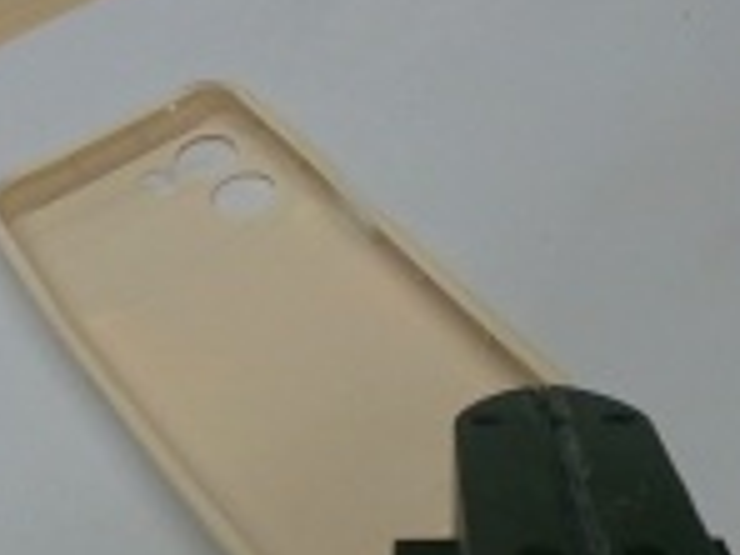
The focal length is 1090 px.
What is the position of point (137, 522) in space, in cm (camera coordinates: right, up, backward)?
(-5.0, -5.4, -23.6)

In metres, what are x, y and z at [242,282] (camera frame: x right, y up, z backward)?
(-0.032, -0.002, -0.281)

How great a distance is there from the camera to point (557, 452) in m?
0.101

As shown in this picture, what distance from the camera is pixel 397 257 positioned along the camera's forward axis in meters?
0.278

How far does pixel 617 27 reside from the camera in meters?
0.341

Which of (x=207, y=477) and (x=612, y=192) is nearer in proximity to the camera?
(x=207, y=477)

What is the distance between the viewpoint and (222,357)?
0.865 feet

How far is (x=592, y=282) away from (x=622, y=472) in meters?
0.179

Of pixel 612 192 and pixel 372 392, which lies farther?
pixel 612 192

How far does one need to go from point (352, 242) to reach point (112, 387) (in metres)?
0.072

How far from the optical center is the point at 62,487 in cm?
24.5

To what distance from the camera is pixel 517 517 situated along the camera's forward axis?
8.6 centimetres

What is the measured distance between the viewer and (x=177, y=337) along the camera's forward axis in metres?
0.271

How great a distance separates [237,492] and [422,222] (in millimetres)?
93

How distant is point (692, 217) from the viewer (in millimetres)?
280

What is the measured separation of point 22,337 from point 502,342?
12.1 centimetres

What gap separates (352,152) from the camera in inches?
12.37

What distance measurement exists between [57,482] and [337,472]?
0.064 metres

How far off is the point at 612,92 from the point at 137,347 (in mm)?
154

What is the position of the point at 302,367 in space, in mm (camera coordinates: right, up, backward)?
(-16, -22, -259)
